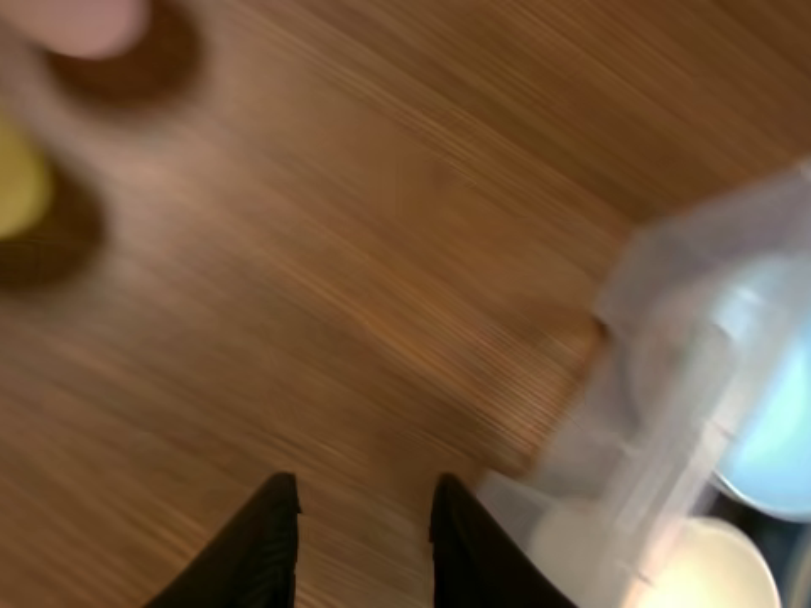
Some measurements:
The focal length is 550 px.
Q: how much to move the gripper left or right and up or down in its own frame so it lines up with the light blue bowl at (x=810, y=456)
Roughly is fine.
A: Right: 23 centimetres, down: 12 centimetres.
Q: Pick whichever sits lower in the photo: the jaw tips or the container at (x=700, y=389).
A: The jaw tips.
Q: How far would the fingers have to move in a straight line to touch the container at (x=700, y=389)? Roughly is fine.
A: 14 centimetres.
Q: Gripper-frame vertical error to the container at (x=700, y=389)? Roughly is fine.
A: Down: 3 centimetres.
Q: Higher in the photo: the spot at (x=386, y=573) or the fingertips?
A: The fingertips.
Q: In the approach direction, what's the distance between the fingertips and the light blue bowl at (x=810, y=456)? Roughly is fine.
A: 15 centimetres.
